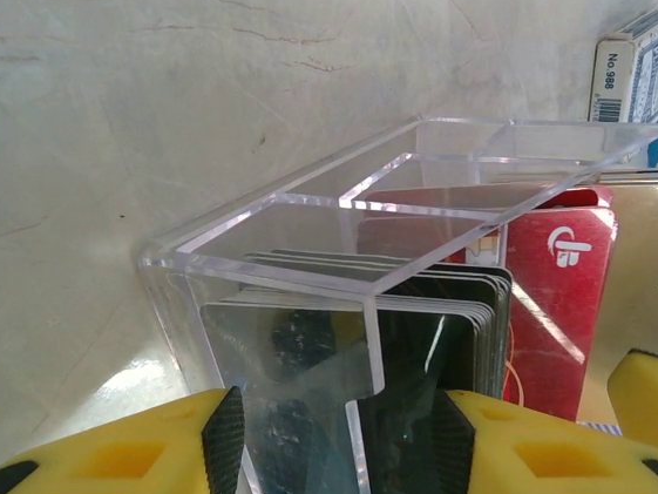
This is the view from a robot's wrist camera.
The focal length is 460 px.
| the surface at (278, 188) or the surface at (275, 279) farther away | The surface at (278, 188). |
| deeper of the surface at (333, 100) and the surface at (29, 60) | The surface at (333, 100). |
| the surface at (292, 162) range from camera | 0.114 metres. |
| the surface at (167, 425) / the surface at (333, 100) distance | 0.084 metres. |
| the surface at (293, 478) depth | 0.115 metres. |
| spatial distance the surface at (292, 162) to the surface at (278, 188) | 0.007 metres. |
